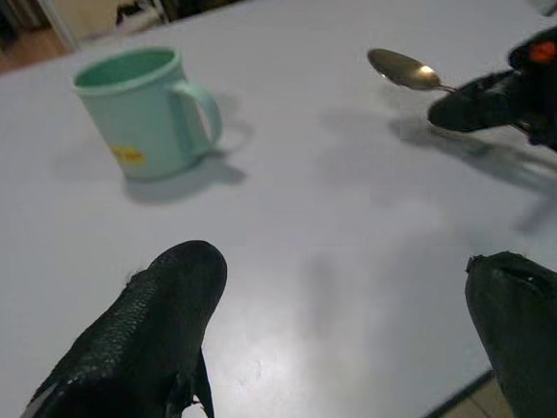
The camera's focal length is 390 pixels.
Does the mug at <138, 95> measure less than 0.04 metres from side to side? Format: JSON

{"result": false}

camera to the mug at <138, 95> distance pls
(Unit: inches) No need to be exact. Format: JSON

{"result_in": 10}

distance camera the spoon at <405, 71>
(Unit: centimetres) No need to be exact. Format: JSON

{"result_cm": 29}

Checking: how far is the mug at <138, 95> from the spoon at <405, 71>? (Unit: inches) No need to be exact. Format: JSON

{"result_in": 7}

